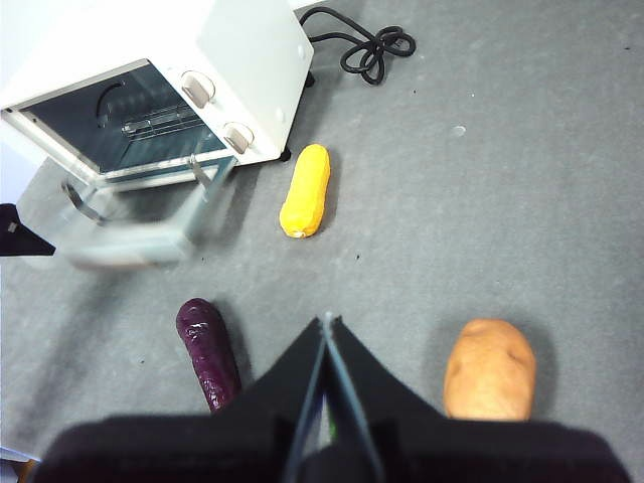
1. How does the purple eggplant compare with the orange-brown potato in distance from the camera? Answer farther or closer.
Farther.
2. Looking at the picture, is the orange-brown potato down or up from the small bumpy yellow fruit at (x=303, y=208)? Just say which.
Down.
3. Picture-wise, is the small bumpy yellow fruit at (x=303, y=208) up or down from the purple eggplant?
Up.
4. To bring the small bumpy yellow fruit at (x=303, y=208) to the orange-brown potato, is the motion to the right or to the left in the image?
Right.
